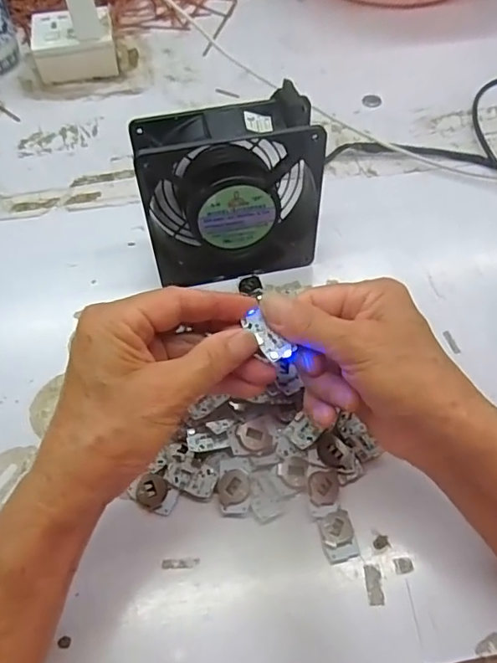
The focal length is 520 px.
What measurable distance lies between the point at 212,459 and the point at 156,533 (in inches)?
2.00

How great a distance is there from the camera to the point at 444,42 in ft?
2.05

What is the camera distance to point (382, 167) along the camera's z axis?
0.48m

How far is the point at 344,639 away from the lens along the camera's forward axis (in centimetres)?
25.8

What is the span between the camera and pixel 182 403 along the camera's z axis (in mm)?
235

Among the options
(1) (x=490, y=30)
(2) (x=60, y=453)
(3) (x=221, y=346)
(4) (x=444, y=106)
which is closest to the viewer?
(2) (x=60, y=453)

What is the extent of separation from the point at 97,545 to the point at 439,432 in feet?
0.62

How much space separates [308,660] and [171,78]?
577mm

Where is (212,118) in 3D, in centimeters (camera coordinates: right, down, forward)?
(-2.3, -13.3, 32.3)

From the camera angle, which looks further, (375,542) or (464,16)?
(464,16)

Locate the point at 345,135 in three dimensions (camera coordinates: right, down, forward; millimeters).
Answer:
(96, -194, 513)

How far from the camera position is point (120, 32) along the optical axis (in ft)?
2.16

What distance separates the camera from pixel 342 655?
9.99 inches

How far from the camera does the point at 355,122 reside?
0.53 metres

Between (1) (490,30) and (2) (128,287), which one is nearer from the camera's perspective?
(2) (128,287)

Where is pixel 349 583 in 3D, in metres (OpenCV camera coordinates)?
(0.053, 0.132, 0.272)

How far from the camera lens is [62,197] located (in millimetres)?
468

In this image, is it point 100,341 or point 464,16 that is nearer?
point 100,341

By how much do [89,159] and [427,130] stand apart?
1.101ft

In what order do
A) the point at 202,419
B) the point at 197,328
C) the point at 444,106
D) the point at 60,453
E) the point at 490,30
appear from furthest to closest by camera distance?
the point at 490,30
the point at 444,106
the point at 202,419
the point at 197,328
the point at 60,453

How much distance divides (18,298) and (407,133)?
394 mm

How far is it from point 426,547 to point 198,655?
0.13m

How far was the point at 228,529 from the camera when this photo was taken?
0.29 metres
